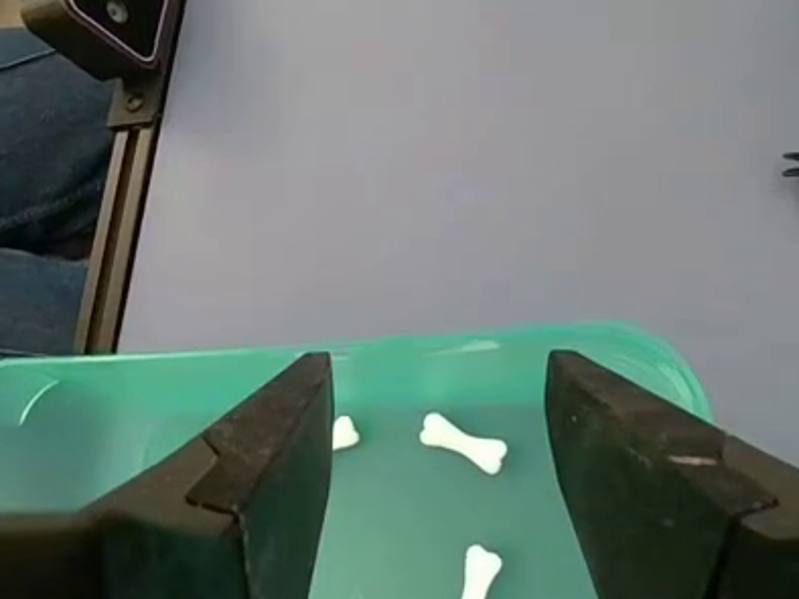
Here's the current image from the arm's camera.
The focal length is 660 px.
How much further along its pointing direction must the tool tip go to reach the level of the teal tray near (x=138, y=419) in cm? Roughly is fine.
Answer: ~10 cm
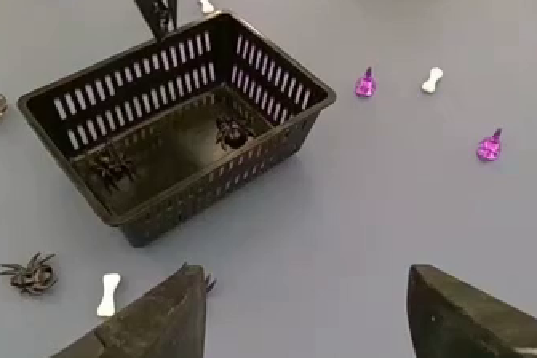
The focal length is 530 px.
How much further along its pointing direction must the tool tip go to reach the level of the black spider near (x=27, y=270) in cm? Roughly is fine.
Answer: ~16 cm
